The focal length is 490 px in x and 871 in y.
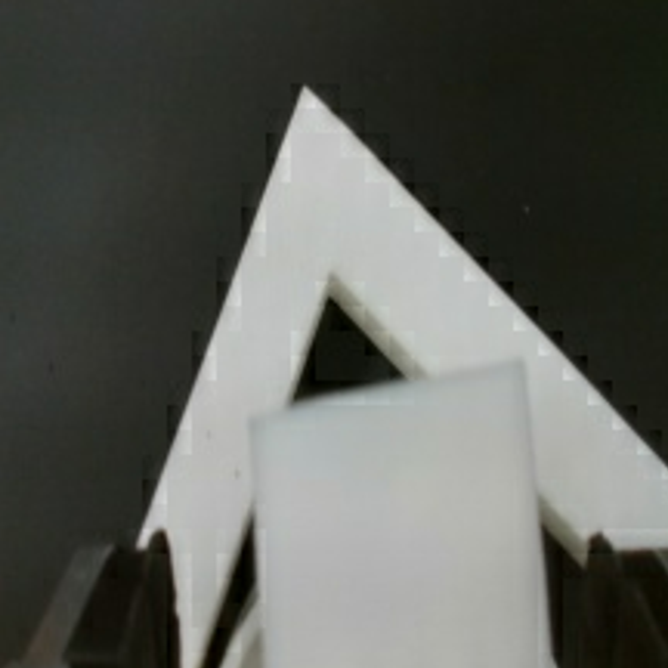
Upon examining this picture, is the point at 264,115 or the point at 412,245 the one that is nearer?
the point at 412,245

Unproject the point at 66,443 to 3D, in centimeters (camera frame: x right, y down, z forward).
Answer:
(-8.0, 1.9, 15.0)

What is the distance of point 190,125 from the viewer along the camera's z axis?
0.508 ft

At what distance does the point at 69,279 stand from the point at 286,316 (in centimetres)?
7.4

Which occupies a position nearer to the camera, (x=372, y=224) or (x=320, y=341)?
(x=372, y=224)

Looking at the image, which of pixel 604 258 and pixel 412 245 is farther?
pixel 604 258

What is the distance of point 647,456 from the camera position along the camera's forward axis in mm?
126

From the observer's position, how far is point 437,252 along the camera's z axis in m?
0.126

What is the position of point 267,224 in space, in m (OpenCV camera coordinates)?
(-0.017, -0.016, 0.125)

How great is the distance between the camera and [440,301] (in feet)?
0.412

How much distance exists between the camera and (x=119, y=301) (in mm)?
152

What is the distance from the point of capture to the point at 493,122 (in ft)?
0.518

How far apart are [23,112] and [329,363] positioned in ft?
0.342

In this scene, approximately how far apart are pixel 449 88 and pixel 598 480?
8.0 cm

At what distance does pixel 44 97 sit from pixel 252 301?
0.274ft

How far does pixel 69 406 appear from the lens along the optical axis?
15.0cm

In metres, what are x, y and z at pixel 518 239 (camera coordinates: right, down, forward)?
(0.059, -0.017, 0.157)

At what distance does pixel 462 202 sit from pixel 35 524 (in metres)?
0.142

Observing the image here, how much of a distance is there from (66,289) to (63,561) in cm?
4.6

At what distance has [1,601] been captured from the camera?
5.78 inches

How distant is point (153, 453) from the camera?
150mm
